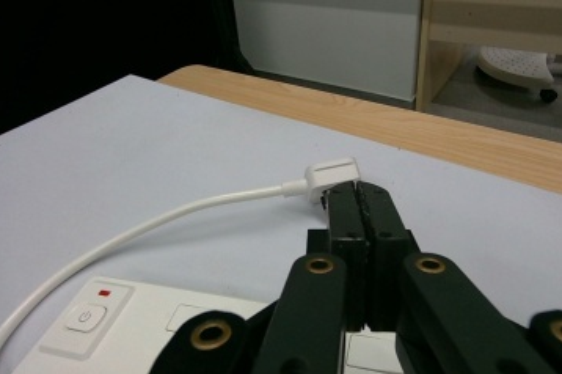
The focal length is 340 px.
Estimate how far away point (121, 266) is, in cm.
22.4
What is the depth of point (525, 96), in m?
1.504
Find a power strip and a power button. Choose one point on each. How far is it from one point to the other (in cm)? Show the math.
Power strip: at (107, 335), depth ≈ 16.1 cm
Power button: at (87, 313), depth ≈ 17.0 cm
Gap across the image ≈ 1.7 cm
Depth gap = 17.0 − 16.1 = 0.9 cm
Total distance = √(gap across the image² + depth gap²) = √(1.7² + 0.9²) = 1.9 cm
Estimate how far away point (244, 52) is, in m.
1.713
